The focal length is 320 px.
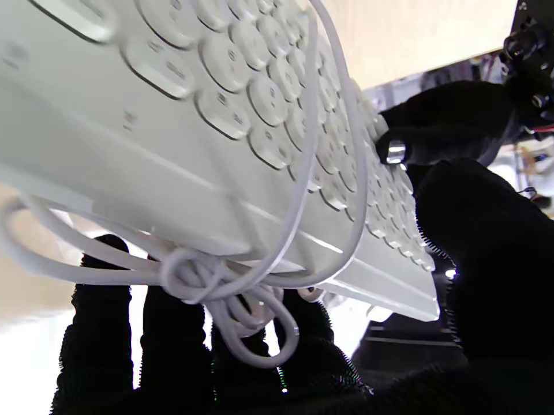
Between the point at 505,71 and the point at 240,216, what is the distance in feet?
0.882

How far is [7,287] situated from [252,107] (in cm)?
39.9

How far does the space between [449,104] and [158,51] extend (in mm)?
241

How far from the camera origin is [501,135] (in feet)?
0.743

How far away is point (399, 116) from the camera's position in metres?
0.275

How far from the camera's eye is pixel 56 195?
0.155ft

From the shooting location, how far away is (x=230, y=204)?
73mm

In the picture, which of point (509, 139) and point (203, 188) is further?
point (509, 139)

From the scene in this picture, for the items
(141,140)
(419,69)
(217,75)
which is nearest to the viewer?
(141,140)

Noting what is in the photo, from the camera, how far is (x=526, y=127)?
24.2cm

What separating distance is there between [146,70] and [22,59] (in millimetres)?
22

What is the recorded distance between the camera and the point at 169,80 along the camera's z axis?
0.224 ft

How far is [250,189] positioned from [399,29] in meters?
0.651

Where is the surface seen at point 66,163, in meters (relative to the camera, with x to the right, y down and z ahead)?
(-0.034, -0.007, 0.048)

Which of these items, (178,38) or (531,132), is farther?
(531,132)

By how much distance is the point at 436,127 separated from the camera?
0.697 feet

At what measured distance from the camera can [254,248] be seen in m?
0.075

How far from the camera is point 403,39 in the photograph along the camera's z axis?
63.2 centimetres

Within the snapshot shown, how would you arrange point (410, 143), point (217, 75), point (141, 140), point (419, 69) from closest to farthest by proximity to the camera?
1. point (141, 140)
2. point (217, 75)
3. point (410, 143)
4. point (419, 69)

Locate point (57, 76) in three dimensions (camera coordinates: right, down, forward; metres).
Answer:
(-0.037, -0.022, 0.051)

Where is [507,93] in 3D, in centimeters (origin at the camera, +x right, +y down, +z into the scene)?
(16.9, -8.4, 23.9)

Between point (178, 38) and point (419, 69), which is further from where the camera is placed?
point (419, 69)

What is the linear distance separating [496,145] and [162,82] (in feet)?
0.784
